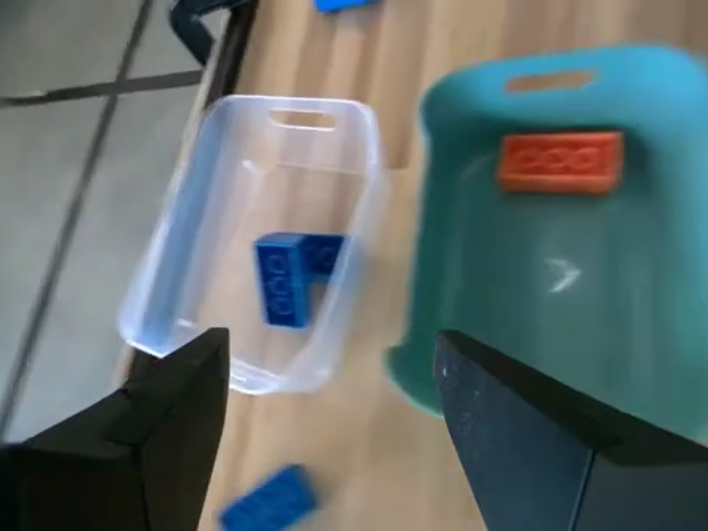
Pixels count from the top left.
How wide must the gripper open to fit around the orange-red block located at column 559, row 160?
Approximately 3.9 cm.
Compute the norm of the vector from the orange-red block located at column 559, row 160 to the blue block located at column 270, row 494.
Approximately 28.4 cm.
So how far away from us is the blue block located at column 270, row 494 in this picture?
Approximately 31.2 cm.
